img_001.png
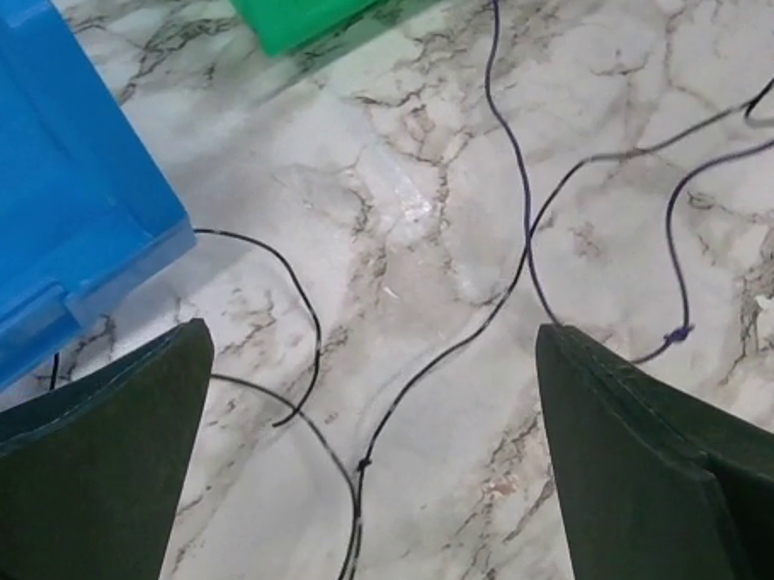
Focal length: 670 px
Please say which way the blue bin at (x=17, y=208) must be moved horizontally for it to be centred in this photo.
Right
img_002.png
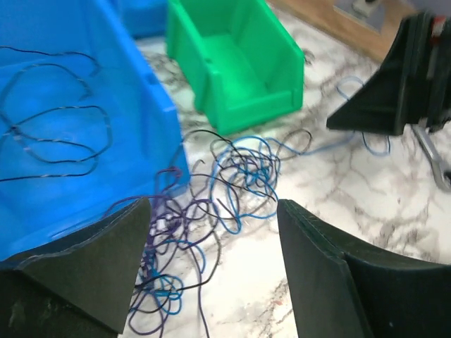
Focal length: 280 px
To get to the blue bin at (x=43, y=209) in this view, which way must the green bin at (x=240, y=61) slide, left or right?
Left
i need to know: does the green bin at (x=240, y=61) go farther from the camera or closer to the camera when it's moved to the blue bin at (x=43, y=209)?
Closer
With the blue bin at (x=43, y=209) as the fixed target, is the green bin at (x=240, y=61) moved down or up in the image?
Down
